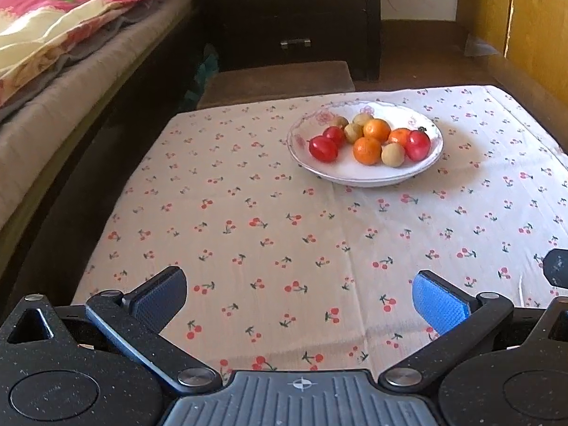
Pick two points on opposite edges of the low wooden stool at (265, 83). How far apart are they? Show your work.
Real size ≈ 27.3 cm
Edge pixels: (205, 91), (350, 74)
Size in pixels = √((350 - 205)² + (91 - 74)²) = 146 px
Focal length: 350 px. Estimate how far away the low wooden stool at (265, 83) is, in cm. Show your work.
Depth = focal length · real size / size in pixels = 350 · 27.3 / 146 = 65.4 cm
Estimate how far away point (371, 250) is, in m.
0.318
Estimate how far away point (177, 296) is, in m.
0.131
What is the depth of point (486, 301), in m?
0.093
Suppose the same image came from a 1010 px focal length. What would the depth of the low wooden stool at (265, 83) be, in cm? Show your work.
Depth = focal length · real size / size in pixels = 1010 · 27.3 / 146 = 188.9 cm
